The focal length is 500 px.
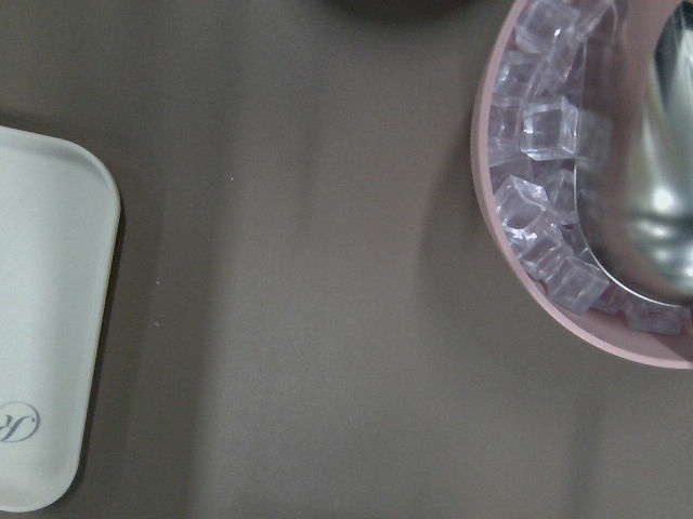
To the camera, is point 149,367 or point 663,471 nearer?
point 149,367

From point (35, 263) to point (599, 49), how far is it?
12.48 inches

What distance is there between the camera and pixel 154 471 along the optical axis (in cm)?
31.2

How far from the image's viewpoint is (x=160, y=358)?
0.987 feet

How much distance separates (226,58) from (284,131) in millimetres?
50

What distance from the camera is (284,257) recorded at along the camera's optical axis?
295mm

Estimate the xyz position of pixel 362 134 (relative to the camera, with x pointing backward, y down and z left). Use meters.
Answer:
(-0.286, -0.071, -0.008)

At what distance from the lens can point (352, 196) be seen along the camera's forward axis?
0.292 m

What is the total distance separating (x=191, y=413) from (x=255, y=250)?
0.109m

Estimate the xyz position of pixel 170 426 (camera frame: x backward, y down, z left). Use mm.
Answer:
(-308, 104, 109)

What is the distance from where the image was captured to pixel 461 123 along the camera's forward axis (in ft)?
0.945

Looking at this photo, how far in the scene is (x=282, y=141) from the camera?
11.21 inches

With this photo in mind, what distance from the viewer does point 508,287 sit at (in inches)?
12.00

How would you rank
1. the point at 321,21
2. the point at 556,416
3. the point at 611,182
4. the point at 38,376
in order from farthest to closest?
the point at 556,416
the point at 38,376
the point at 321,21
the point at 611,182

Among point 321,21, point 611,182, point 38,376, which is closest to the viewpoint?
point 611,182

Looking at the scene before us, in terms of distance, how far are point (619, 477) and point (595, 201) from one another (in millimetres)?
213

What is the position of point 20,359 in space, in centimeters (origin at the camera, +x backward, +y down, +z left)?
(-29.6, 6.0, 19.4)

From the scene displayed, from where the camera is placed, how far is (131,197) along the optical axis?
0.285 m

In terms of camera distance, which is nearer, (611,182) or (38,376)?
(611,182)

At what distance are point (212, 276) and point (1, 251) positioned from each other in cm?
12.0

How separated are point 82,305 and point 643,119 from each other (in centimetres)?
30.5

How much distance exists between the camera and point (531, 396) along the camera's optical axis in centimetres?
31.7
